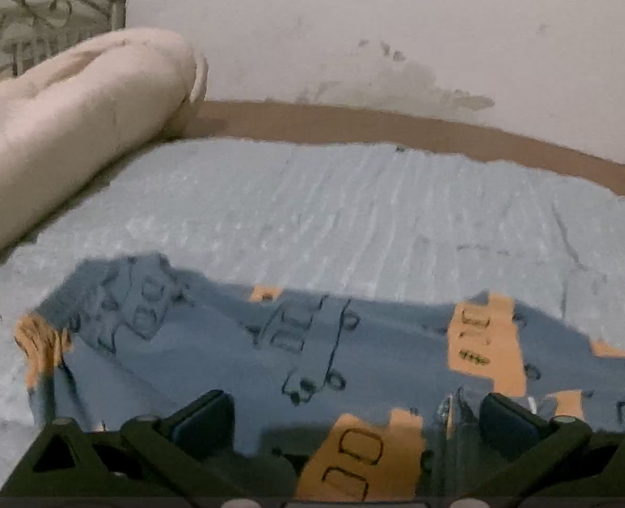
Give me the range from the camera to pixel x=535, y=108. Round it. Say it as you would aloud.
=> One hundred eleven centimetres.
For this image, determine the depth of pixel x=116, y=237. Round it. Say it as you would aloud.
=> Thirty-three centimetres.
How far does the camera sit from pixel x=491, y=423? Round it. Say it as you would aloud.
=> Twelve centimetres.
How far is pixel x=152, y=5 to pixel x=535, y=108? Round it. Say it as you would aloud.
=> One hundred fifty-four centimetres.
